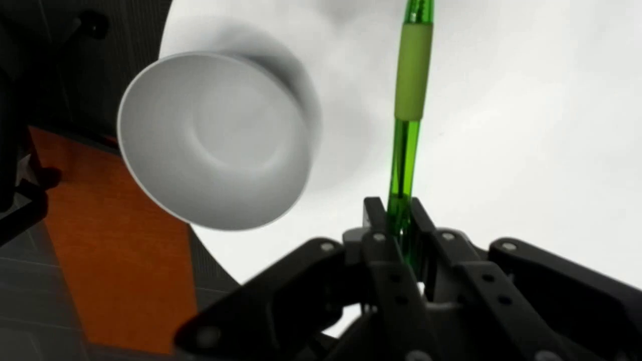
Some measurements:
How far is the dark refill near (x=401, y=173) from me, looking through this camera (inches)? Digits only.
Answer:
5.9
Let me know the depth of pixel (x=317, y=189). I need it in inches. Digits only.
Answer:
16.2
Depth reading at pixel (x=81, y=250) (inches)? Digits only.
Answer:
62.3
How far from the camera would you say pixel (x=85, y=300) is (inches)? Digits only.
Answer:
69.1
What depth does the camera see the sleeve near (x=413, y=73) at (inches)? Digits only.
Answer:
5.3
Find the depth of pixel (x=358, y=94). I need it in inches. Digits only.
Answer:
13.8
What's the camera's distance to pixel (x=535, y=323) (inches)? Digits only.
Answer:
3.1
Could you work out the distance between the sleeve near (x=413, y=73) and the dark refill near (x=401, y=173) (inches)? Digits only.
Answer:
1.5
